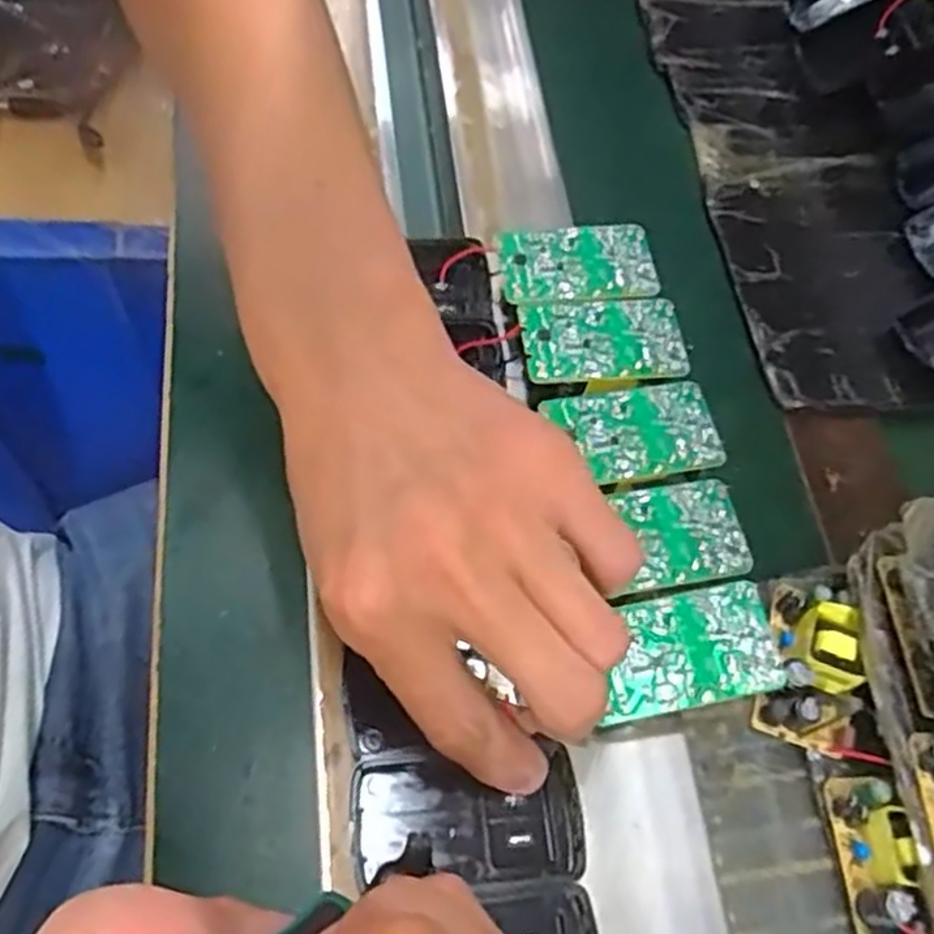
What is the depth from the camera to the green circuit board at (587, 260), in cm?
34.7
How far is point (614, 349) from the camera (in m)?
0.33
